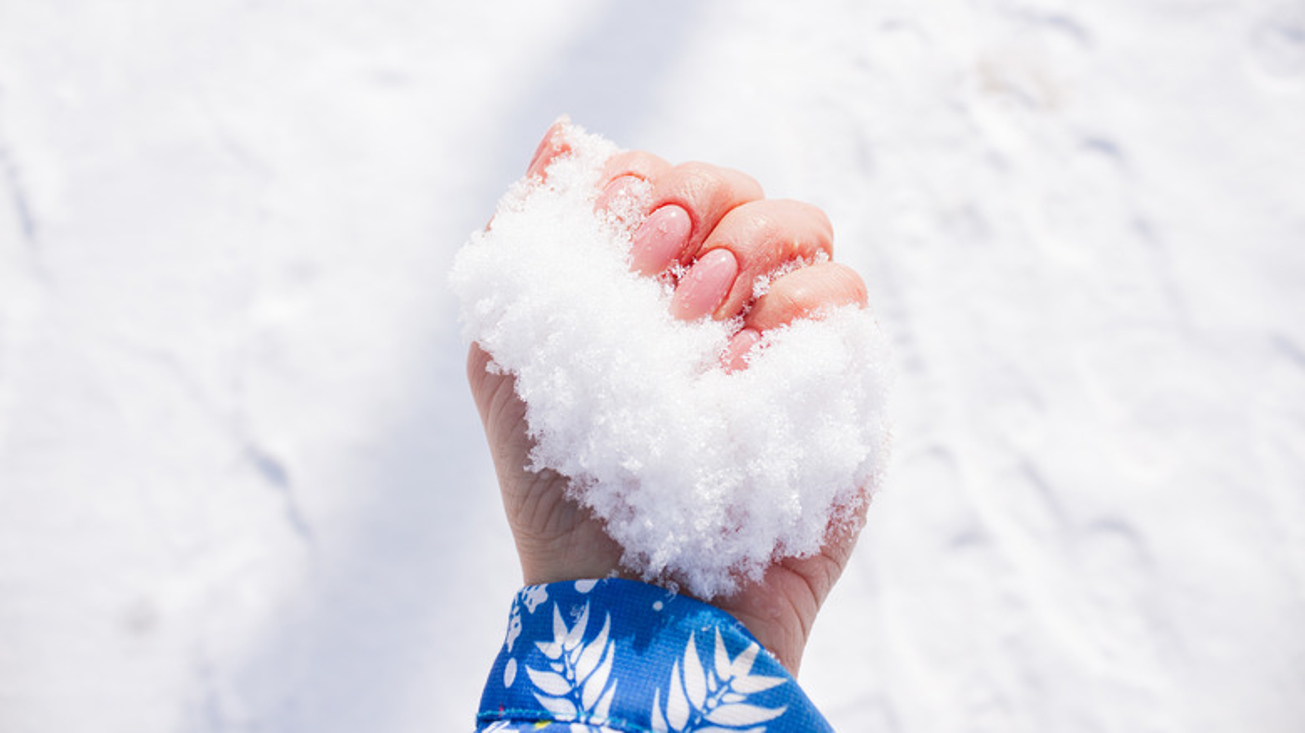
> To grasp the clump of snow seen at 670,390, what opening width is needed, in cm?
11.0 cm wide.
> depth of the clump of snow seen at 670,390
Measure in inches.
The clump of snow seen at 670,390 sits about 8.9 in away.
